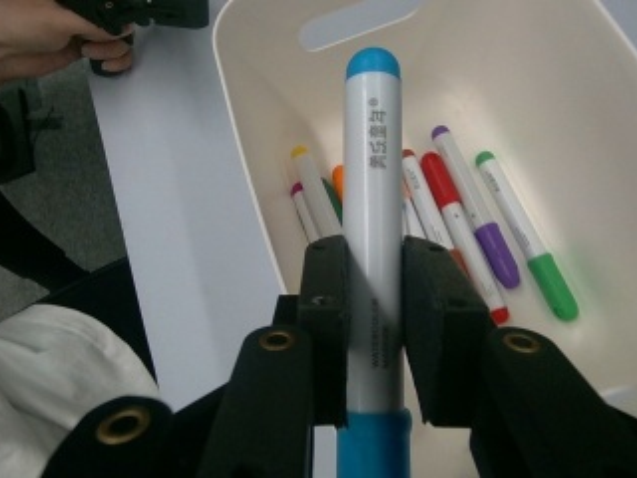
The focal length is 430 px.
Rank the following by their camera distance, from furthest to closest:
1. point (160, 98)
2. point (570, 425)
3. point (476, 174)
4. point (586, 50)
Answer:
point (160, 98)
point (476, 174)
point (586, 50)
point (570, 425)

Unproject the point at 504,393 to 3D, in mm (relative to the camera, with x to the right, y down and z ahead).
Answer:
(27, 22, 61)

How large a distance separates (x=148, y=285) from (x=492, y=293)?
0.851 feet

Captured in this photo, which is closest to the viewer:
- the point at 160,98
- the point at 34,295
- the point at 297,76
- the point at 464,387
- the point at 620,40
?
the point at 464,387

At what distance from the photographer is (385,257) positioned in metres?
0.098

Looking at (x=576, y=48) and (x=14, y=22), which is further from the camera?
(x=14, y=22)

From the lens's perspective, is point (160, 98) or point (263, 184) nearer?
point (263, 184)

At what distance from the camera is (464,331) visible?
0.236ft

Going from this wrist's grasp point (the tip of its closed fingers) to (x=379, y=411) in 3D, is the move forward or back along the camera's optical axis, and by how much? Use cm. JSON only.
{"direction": "back", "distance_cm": 2.2}

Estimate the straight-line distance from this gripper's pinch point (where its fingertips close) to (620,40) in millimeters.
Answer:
188

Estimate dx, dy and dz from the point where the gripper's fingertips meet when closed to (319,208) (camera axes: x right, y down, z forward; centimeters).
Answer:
(-1.1, -2.9, 20.1)

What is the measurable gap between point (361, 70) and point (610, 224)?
8.36 inches

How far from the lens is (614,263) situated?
0.255 metres

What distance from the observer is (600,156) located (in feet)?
0.789

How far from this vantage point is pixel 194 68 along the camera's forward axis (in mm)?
406

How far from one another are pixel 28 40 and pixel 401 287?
1.245ft

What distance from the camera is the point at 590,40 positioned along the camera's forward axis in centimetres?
21.8

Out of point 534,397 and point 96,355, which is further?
point 96,355

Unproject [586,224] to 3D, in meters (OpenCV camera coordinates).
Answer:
(0.172, -0.010, 0.272)

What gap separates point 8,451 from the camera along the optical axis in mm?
333

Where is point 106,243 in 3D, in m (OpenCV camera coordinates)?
(-0.555, 0.013, 1.147)

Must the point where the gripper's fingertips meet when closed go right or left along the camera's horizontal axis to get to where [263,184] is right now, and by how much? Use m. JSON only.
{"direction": "left", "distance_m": 0.040}

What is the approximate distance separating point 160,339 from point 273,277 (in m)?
0.099

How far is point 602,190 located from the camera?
248mm

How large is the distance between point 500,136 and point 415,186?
3.09 inches

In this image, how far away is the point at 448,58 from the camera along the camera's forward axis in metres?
0.319

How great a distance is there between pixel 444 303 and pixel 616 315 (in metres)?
0.252
